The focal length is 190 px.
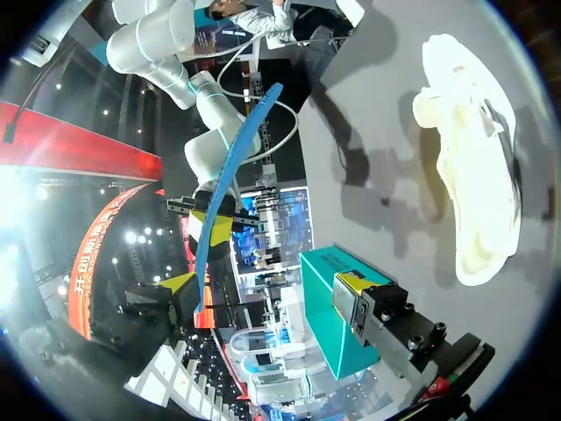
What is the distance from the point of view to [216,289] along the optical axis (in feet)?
18.11

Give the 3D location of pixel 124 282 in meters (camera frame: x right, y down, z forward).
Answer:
(-4.188, 2.028, 3.600)

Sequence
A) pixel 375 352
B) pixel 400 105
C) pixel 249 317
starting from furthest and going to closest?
pixel 249 317, pixel 375 352, pixel 400 105

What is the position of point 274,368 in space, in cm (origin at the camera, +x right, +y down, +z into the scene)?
(1.2, 448.5, 382.0)

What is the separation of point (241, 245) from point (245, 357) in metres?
3.63

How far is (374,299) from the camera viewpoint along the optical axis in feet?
0.20

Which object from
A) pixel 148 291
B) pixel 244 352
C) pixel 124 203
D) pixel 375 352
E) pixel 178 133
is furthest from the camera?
pixel 244 352

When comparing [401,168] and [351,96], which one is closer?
[401,168]

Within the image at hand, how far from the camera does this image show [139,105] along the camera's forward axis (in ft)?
13.11

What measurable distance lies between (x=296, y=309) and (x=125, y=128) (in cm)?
704.1

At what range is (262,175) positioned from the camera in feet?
8.19

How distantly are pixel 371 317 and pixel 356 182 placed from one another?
46.7cm

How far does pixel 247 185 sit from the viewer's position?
2478mm

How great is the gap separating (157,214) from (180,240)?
116.0cm

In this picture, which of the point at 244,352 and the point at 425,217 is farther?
the point at 244,352

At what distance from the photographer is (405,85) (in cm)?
21.0

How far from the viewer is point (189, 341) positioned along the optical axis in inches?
204.83

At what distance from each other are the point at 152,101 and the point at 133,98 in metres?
0.73

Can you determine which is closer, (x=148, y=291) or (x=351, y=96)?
(x=148, y=291)

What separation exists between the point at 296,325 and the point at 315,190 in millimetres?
4882

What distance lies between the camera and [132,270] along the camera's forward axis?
4040 mm

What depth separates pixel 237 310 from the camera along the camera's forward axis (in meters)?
5.56

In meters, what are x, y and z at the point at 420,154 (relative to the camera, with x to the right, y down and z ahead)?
(0.249, -0.094, 0.234)
